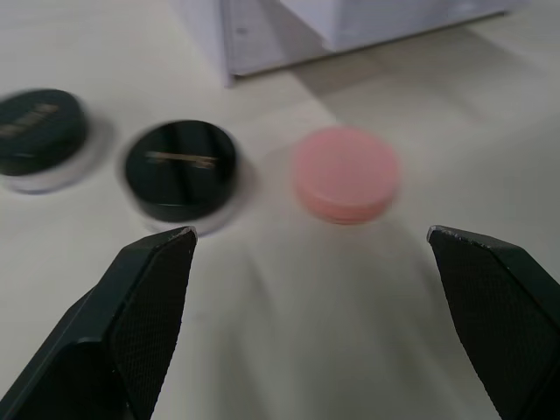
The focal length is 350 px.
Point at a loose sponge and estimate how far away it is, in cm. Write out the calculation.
Position in the image: (345, 173)
Endpoints: (291, 175), (399, 175)
Size in pixels = 399 - 291 = 108 px
Actual size ≈ 4.9 cm
Distance from the camera = focal length × actual size / size in pixels = 350 × 4.9 / 108 = 15.9 cm
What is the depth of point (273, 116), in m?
0.20
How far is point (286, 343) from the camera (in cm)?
12.1
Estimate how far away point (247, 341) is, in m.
0.12
